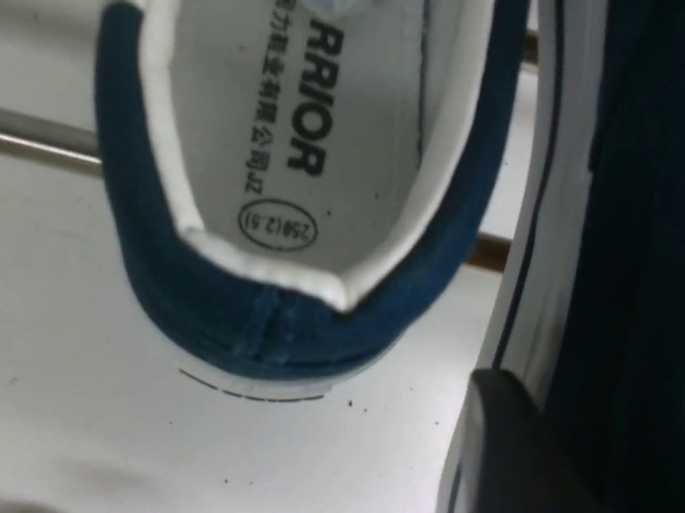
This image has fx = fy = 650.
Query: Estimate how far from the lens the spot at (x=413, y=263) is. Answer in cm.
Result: 8.4
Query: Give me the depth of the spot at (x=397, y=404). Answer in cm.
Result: 23.3
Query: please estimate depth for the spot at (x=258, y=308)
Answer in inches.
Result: 3.0
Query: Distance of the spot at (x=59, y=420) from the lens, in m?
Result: 0.214
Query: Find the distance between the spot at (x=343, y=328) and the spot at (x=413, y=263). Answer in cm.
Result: 1.3
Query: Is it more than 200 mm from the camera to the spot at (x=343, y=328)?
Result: No
